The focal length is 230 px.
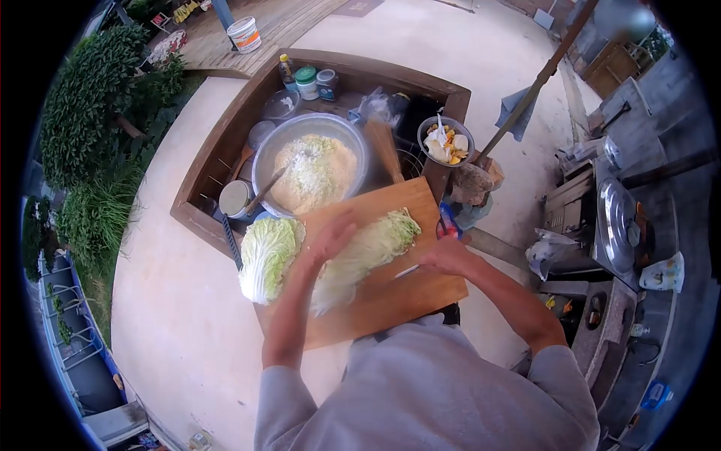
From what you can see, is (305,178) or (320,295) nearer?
(320,295)

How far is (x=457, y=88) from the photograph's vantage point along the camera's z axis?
79.7cm

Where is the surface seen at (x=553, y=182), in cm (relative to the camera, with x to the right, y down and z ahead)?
(175.6, -42.1, 179.0)

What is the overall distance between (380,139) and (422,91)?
313mm

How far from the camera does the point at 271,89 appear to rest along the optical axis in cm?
87.5

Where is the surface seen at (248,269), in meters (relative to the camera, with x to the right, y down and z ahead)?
(-0.344, 0.122, 0.542)

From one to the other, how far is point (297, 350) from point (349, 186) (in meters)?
0.544

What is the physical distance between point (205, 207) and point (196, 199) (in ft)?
0.215

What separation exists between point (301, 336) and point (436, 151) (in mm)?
594

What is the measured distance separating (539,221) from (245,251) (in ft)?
6.983

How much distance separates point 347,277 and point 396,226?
182mm

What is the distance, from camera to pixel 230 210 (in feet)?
2.134

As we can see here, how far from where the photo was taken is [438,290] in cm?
59.6

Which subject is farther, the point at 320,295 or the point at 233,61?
the point at 233,61

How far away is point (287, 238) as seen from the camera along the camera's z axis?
585mm

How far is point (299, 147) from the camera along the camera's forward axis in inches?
31.56

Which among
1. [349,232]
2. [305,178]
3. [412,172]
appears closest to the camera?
[349,232]

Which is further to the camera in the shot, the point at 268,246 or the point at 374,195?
the point at 374,195

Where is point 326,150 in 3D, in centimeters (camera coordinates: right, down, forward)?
(-18.6, -26.7, 79.9)

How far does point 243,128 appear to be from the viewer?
33.11 inches

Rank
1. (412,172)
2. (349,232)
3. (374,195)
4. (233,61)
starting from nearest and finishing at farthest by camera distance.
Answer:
(349,232) → (374,195) → (412,172) → (233,61)

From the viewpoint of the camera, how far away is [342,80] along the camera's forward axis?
100.0 centimetres

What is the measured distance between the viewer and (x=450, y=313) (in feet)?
2.082
